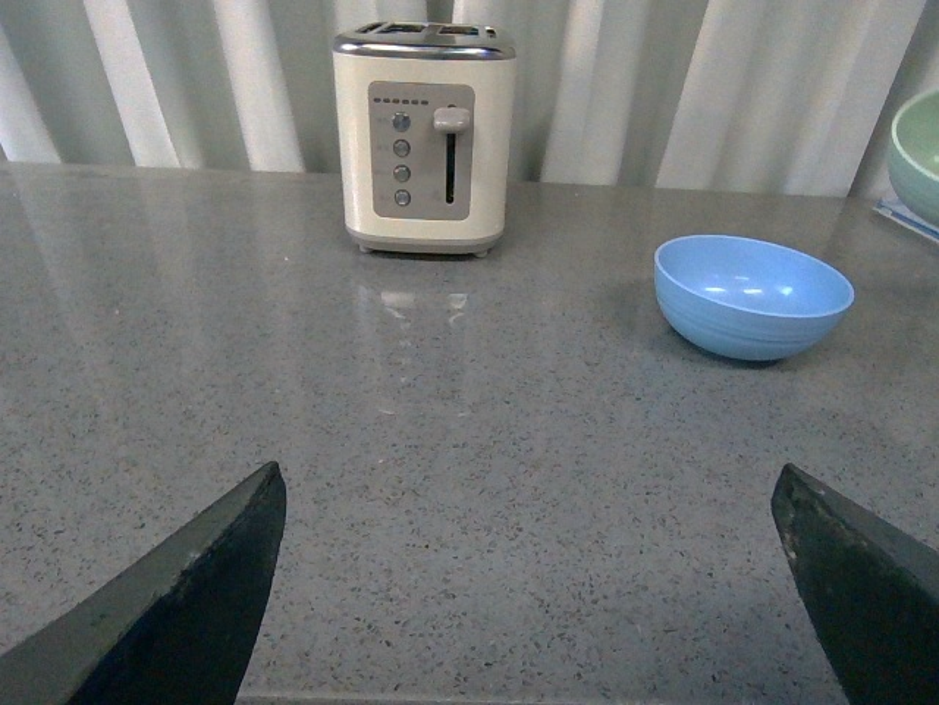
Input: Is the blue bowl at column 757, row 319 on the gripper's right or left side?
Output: To bring the tool in line with the blue bowl at column 757, row 319, nudge it right.
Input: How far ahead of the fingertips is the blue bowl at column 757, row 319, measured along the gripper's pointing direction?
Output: The approach-axis offset between the TCP and the blue bowl at column 757, row 319 is 25.2 cm.
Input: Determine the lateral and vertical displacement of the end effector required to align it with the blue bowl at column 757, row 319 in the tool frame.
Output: In the end effector's frame, pointing the fingers straight at the blue bowl at column 757, row 319 calls for a shift of 17.3 cm right and 9.1 cm down.
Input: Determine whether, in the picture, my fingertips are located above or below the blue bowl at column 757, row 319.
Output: In the picture, the fingertips are below the blue bowl at column 757, row 319.
